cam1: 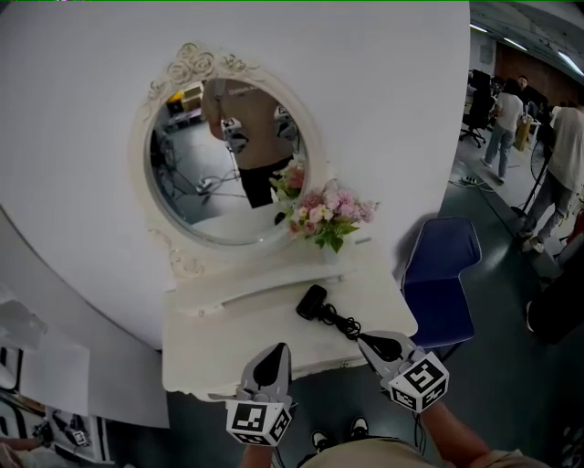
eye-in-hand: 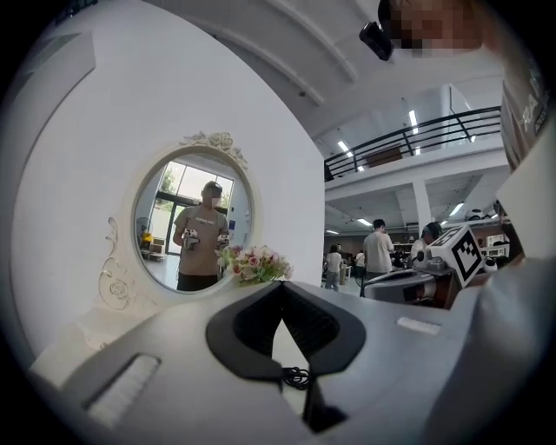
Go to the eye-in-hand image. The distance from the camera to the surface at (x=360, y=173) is 2.617 meters.
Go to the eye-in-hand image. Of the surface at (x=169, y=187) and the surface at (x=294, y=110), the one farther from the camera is the surface at (x=294, y=110).
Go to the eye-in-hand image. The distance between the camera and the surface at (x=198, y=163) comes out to 0.451 meters.
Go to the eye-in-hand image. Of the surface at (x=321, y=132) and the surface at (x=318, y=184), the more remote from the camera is the surface at (x=321, y=132).
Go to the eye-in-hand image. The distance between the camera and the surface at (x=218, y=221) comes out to 0.493 meters.
